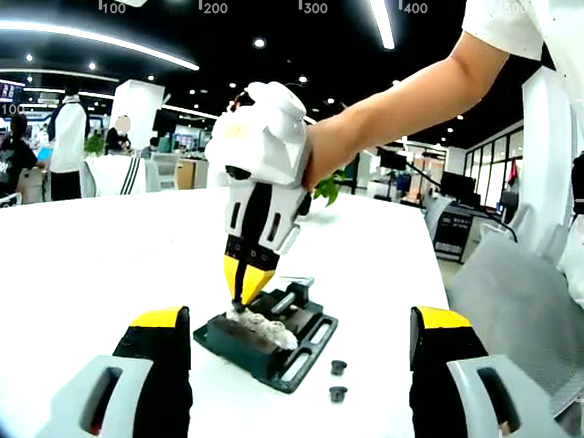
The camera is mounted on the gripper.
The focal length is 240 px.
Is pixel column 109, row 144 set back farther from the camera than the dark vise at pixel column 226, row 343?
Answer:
Yes
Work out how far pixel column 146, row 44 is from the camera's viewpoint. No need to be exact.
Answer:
113 inches
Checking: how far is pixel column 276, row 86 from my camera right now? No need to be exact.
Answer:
6 inches
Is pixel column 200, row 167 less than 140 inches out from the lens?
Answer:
No
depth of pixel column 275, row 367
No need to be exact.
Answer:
8 inches
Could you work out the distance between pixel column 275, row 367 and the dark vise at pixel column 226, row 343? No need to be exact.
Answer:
2 inches
